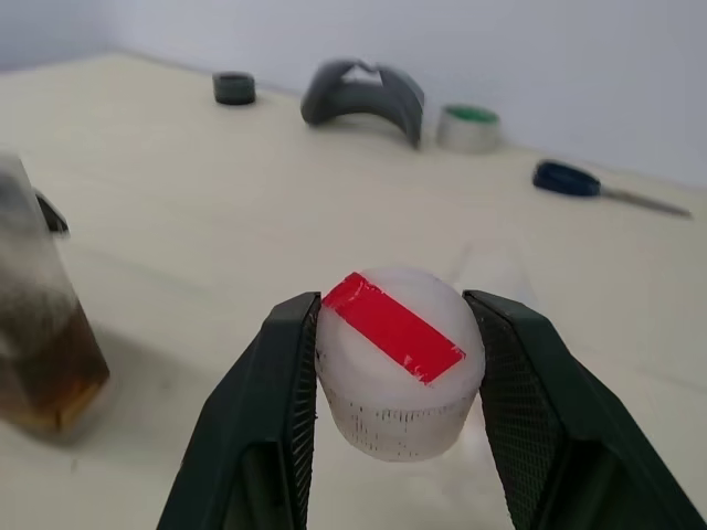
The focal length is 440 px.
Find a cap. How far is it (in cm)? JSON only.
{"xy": [398, 358], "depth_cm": 7.8}
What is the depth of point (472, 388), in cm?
7.9
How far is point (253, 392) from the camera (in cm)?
6.4
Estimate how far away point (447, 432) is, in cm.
8.5
